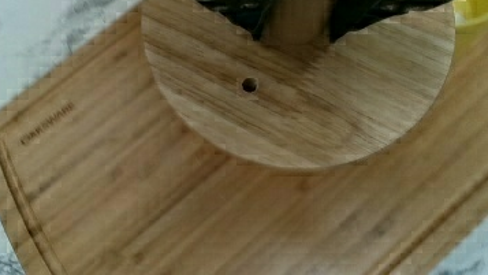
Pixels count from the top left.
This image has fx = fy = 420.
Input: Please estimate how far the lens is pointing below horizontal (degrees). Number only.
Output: 72
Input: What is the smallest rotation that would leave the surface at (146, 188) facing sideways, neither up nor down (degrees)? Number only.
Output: 89
